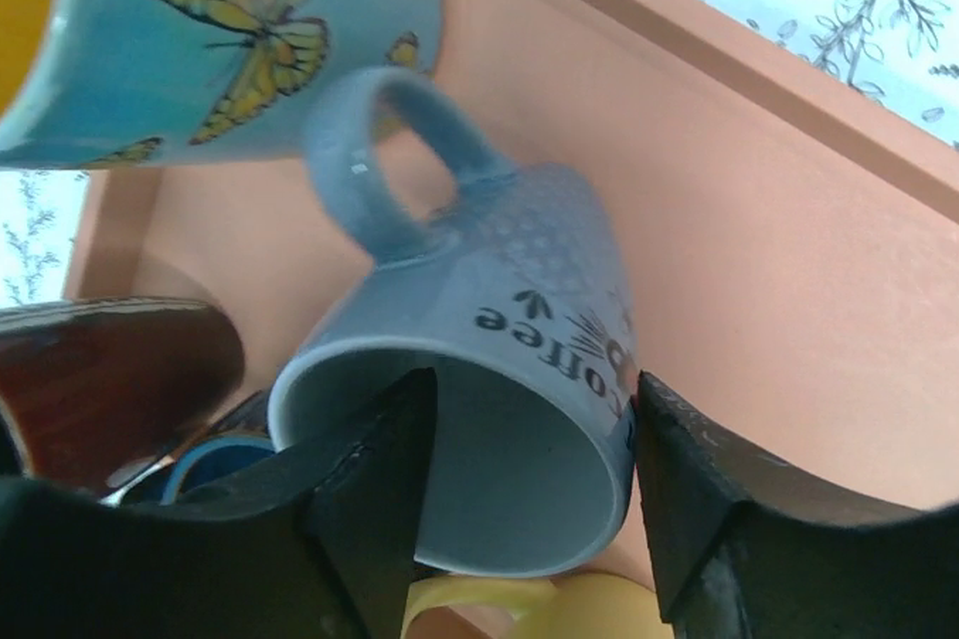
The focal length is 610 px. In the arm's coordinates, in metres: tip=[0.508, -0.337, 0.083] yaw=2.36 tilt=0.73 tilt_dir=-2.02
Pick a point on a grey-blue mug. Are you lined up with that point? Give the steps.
Grey-blue mug: pixel (493, 302)
Where the gripper would land if it went straight down: (576, 336)
Offset right in the image ≈ 0.004 m
Offset up in the image ≈ 0.026 m
Image right, in the arm's axes = (cos(yaw), sin(yaw)) = (cos(2.36), sin(2.36)) = (-0.710, 0.704)
Image up, in the arm's axes = (-sin(yaw), cos(yaw)) = (-0.704, -0.710)
Move = offset right × image right + offset up × image up = 0.004 × (-0.710, 0.704) + 0.026 × (-0.704, -0.710) = (-0.021, -0.016) m
Target = tip + move = (0.508, -0.337) + (-0.021, -0.016) = (0.487, -0.353) m
Length of the move = √((-0.021)² + (-0.016)²) = 0.026 m
Lined up (within 0.02 m)? 0.026 ≥ 0.02, so no
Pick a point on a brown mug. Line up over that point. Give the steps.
Brown mug: pixel (84, 383)
Where the gripper would land if it went straight down: (576, 336)
Offset right in the image ≈ -0.122 m
Offset up in the image ≈ -0.005 m
Image right, in the arm's axes = (cos(yaw), sin(yaw)) = (cos(2.36), sin(2.36)) = (-0.710, 0.704)
Image up, in the arm's axes = (-sin(yaw), cos(yaw)) = (-0.704, -0.710)
Move = offset right × image right + offset up × image up = -0.122 × (-0.710, 0.704) + (-0.005) × (-0.704, -0.710) = (0.090, -0.082) m
Target = tip + move = (0.508, -0.337) + (0.090, -0.082) = (0.598, -0.419) m
Length of the move = √(0.090² + (-0.082)²) = 0.122 m
Already lined up (within 0.02 m)? 0.122 ≥ 0.02, so no
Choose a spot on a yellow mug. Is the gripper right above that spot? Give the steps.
Yellow mug: pixel (597, 607)
Where the gripper would land if it went straight down: (576, 336)
Offset right in the image ≈ 0.012 m
Offset up in the image ≈ -0.081 m
Image right, in the arm's axes = (cos(yaw), sin(yaw)) = (cos(2.36), sin(2.36)) = (-0.710, 0.704)
Image up, in the arm's axes = (-sin(yaw), cos(yaw)) = (-0.704, -0.710)
Move = offset right × image right + offset up × image up = 0.012 × (-0.710, 0.704) + (-0.081) × (-0.704, -0.710) = (0.049, 0.066) m
Target = tip + move = (0.508, -0.337) + (0.049, 0.066) = (0.557, -0.271) m
Length of the move = √(0.049² + 0.066²) = 0.082 m
Lined up (within 0.02 m)? 0.082 ≥ 0.02, so no
